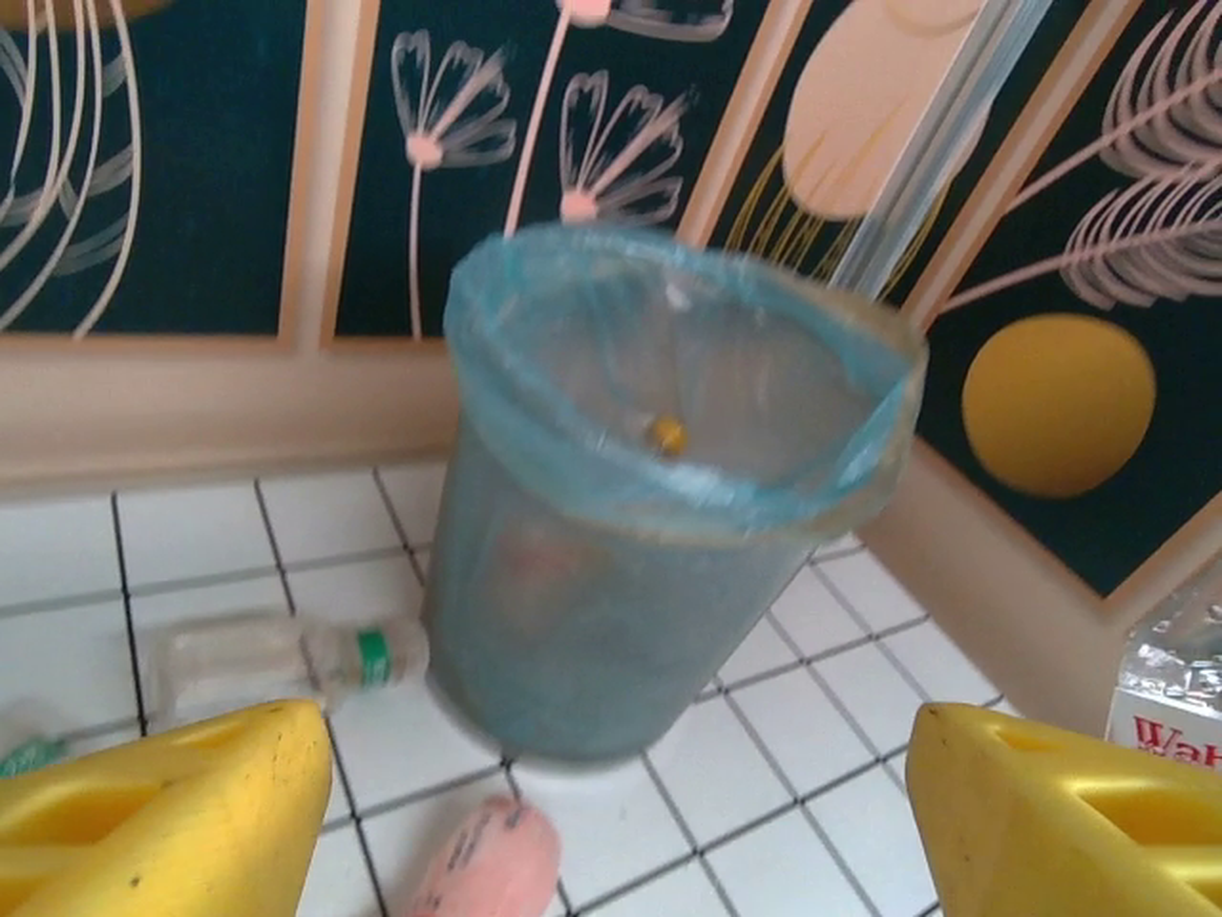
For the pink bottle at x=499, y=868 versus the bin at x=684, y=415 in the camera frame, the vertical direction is down.
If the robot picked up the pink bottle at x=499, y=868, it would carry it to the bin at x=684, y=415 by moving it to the right in the frame.
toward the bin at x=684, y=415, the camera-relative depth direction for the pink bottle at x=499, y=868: farther
